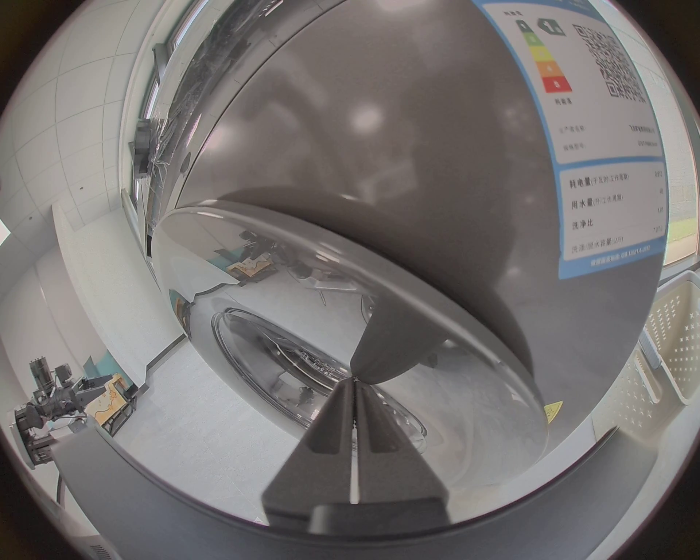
Can you estimate how far point x=337, y=199 is from point x=440, y=269?
A. 4 cm
B. 9 cm
A
Give me the range from the camera to point x=323, y=191.
A. 6 cm
B. 4 cm
A
Camera-to-point x=337, y=199 range?
A. 9 cm
B. 6 cm
B
Checking: how far is point x=362, y=215 from my camera right now?
A. 23 cm
B. 6 cm
C. 12 cm
B
Depth reading at point x=285, y=199?
A. 7 cm
B. 4 cm
A
